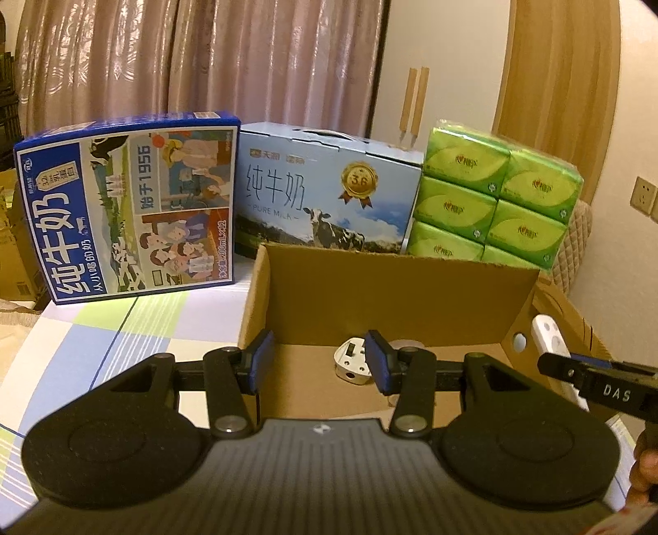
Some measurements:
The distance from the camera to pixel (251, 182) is 0.415 metres.
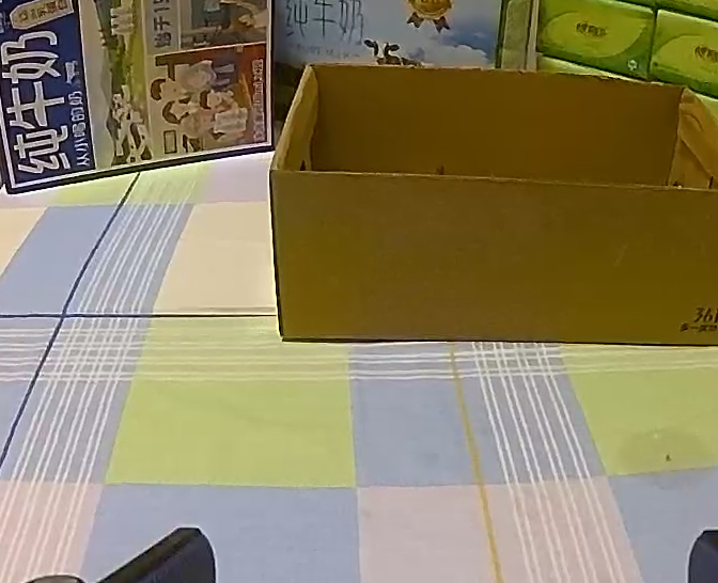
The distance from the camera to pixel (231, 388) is 0.510 metres.
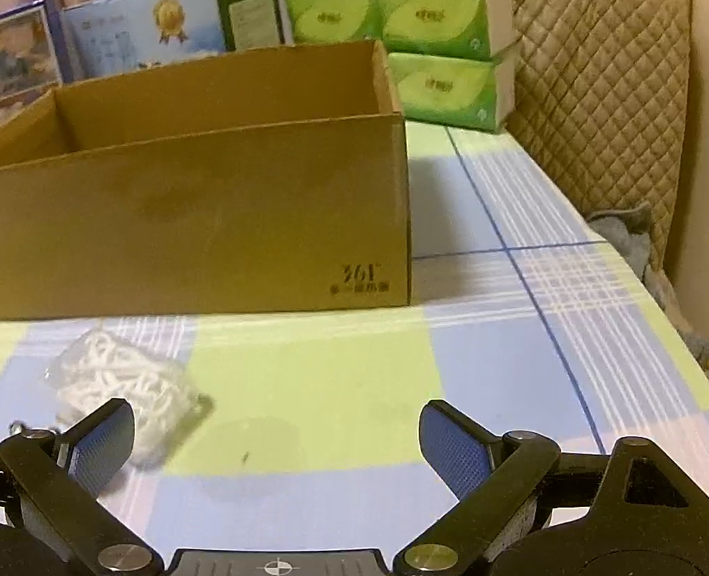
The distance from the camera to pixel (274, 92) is 0.447 metres.
